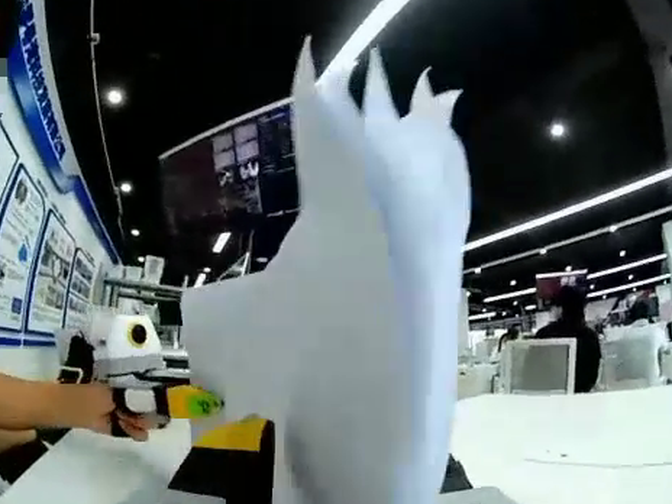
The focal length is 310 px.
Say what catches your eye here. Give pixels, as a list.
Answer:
- poster wall (15, 251)
- table (609, 468)
- seated person (587, 348)

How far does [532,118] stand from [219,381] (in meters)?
3.362

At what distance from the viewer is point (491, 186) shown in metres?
3.505

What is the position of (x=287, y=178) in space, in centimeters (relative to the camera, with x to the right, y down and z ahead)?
(-13.0, -20.2, 81.2)

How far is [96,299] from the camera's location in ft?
11.464

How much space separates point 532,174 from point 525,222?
811 mm

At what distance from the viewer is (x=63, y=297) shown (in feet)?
7.366

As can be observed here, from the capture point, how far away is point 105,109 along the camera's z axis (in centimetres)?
211.3

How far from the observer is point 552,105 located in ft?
7.104

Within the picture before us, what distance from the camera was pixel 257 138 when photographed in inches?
32.74

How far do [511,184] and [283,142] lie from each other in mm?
3614

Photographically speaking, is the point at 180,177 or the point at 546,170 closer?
the point at 180,177

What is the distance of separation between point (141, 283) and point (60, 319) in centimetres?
190.0

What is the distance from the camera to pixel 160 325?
4.128 m

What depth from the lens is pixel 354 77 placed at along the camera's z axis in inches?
87.29

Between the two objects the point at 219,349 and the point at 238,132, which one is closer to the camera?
the point at 219,349

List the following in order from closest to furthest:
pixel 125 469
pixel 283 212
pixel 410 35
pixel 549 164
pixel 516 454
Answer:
pixel 125 469, pixel 516 454, pixel 283 212, pixel 410 35, pixel 549 164

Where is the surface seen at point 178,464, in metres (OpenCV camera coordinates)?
(-0.190, 0.254, 0.266)
